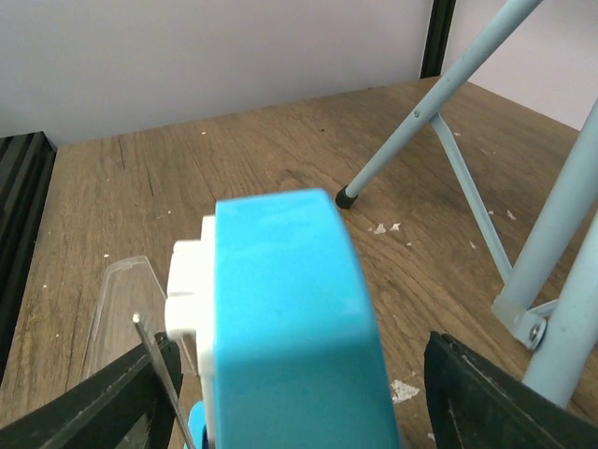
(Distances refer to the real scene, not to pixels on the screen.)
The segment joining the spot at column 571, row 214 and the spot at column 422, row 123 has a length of 11.1 cm.
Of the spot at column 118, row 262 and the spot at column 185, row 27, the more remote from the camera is the spot at column 185, row 27.
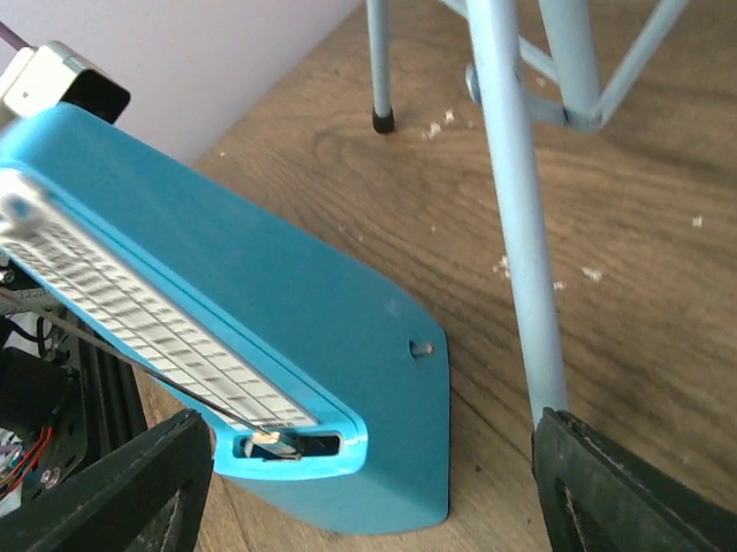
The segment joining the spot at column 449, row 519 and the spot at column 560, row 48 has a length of 22.8 cm.
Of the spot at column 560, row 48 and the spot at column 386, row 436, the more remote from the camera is the spot at column 560, row 48.
